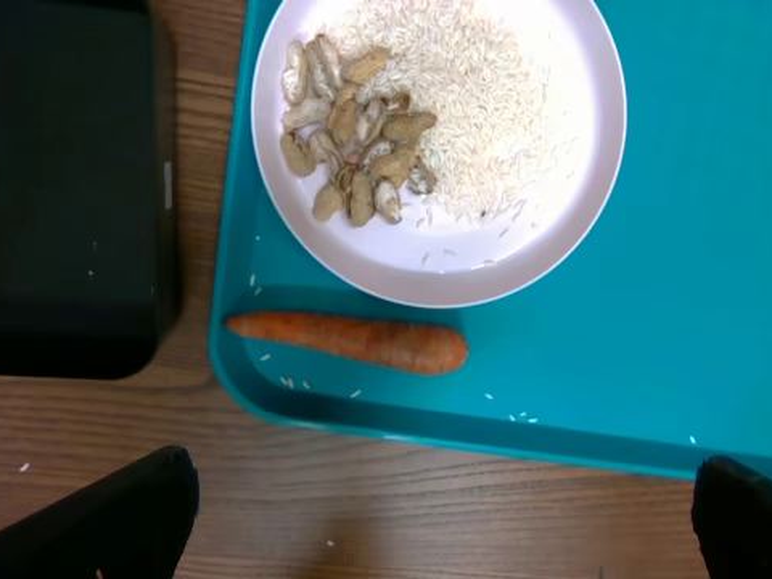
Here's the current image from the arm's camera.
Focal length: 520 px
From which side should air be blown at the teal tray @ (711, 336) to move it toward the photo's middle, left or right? Right
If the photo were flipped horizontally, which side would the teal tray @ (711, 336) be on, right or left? Left
